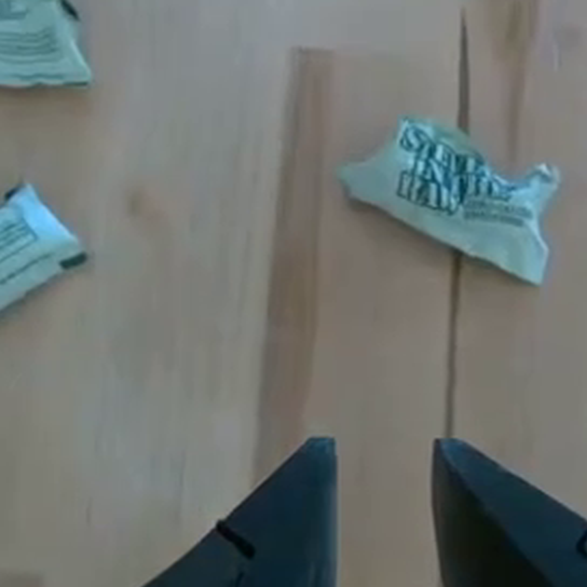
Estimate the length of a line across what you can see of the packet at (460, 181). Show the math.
Actual size ≈ 2.4 cm
Endpoints: (435, 238), (475, 149)
Apparent size = sqrt((475 - 435)^2 + (238 - 149)^2) = 98 px
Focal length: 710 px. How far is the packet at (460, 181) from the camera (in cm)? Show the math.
Depth = focal length * actual size / apparent size = 710 * 2.4 / 98 = 17.4 cm
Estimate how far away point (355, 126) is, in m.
0.177
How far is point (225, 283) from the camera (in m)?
0.167
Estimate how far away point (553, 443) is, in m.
0.163
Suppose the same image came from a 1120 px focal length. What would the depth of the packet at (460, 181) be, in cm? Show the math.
Depth = focal length * actual size / apparent size = 1120 * 2.4 / 98 = 27.4 cm
